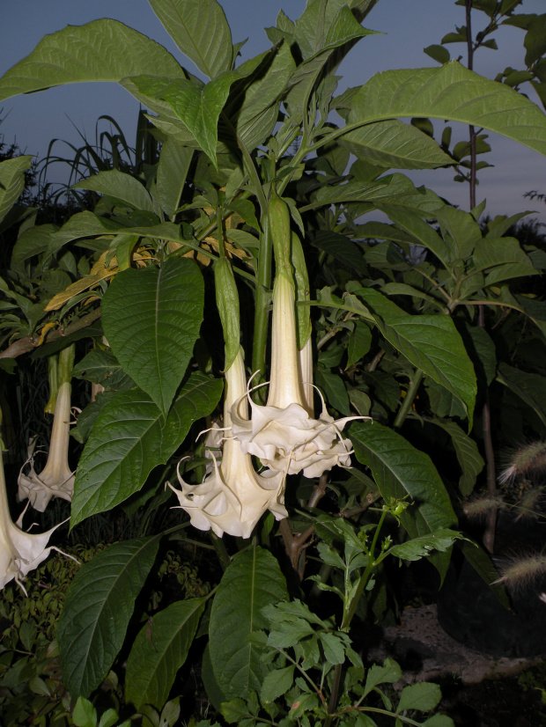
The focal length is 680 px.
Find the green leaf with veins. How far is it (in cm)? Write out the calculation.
Position in the image: (135, 443)
Edges: (71, 517), (209, 378)
Size in the image = √((209 − 71)² + (517 − 378)²) = 196 px
Real size ≈ 17.9 cm
Distance = focal length × real size ÷ size in the image = 680 × 17.9 ÷ 196 = 62.1 cm
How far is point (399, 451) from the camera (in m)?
0.792
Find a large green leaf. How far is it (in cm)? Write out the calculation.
Position in the image: (100, 612)
Edges: (70, 694), (130, 541)
Size in the image = √((130 − 70)² + (694 − 541)²) = 164 px
Real size ≈ 20.0 cm
Distance = focal length × real size ÷ size in the image = 680 × 20.0 ÷ 164 = 82.9 cm
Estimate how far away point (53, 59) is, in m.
0.579
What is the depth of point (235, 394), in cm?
64.7
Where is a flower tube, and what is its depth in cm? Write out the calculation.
Position in the image: (290, 387)
Edges: (274, 200), (295, 472)
Size in the image = √((295 − 274)² + (472 − 200)²) = 273 px
Real size ≈ 24.3 cm
Distance = focal length × real size ÷ size in the image = 680 × 24.3 ÷ 273 = 60.5 cm
